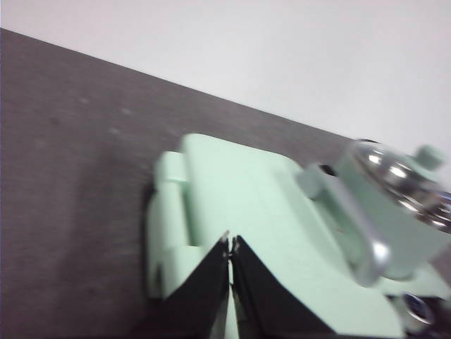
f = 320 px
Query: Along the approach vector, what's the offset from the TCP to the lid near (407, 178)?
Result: 23.0 cm
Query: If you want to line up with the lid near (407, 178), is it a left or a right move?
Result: right
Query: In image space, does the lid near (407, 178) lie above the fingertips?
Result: yes
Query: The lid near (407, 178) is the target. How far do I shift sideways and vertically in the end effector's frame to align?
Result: 19.7 cm to the right, 6.4 cm down
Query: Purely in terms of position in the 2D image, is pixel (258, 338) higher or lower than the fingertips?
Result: lower
